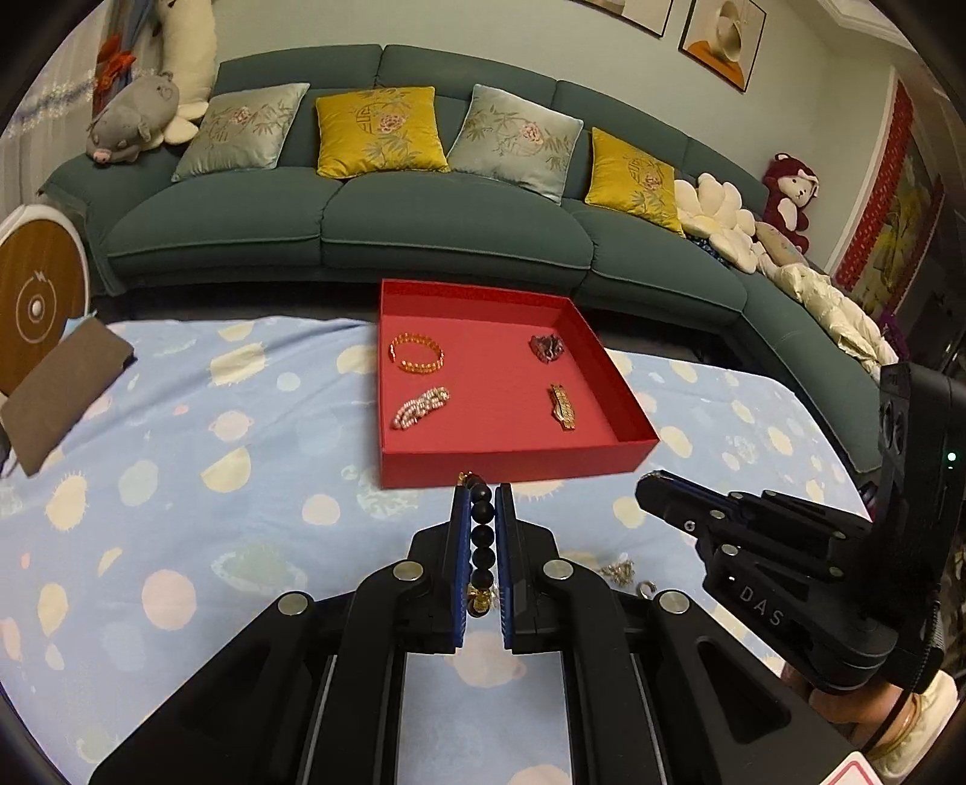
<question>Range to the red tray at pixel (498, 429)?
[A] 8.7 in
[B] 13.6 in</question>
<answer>[B]</answer>
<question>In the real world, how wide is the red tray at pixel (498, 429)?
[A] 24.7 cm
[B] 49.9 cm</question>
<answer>[A]</answer>
